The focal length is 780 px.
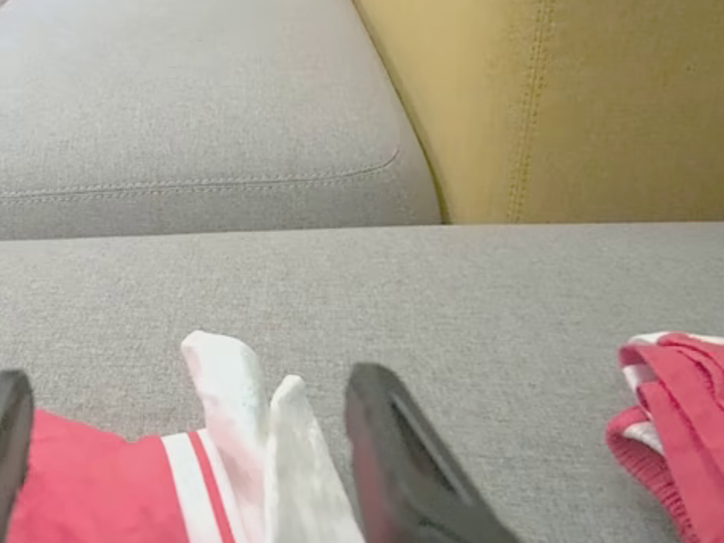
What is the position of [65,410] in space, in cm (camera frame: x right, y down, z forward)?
(-11.7, 5.5, 29.4)

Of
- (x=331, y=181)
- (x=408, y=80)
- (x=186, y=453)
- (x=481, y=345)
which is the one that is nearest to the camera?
(x=186, y=453)

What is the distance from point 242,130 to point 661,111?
302 millimetres

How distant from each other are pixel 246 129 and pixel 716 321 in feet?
1.32

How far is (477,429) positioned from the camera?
300mm

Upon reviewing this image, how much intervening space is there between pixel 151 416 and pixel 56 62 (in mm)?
616

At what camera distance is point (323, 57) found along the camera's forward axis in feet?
2.69

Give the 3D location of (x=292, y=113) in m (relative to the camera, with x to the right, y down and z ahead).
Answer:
(-0.062, -0.137, 0.695)

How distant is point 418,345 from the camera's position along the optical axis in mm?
345

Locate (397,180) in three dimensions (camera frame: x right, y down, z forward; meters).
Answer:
(0.026, -0.073, 0.663)

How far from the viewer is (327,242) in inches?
17.68

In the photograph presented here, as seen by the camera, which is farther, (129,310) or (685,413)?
(129,310)

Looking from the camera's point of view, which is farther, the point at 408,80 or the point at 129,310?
the point at 408,80

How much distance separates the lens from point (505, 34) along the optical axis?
1.892 feet

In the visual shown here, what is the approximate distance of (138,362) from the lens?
324 mm

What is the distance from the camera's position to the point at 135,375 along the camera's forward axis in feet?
1.04

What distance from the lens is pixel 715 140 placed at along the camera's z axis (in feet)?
1.91

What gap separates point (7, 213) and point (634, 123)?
1.505ft

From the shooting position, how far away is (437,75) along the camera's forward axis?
0.71 m

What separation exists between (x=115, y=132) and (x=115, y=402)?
0.40 meters

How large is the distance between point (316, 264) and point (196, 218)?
0.751 ft

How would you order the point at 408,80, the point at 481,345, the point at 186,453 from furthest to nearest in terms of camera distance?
1. the point at 408,80
2. the point at 481,345
3. the point at 186,453
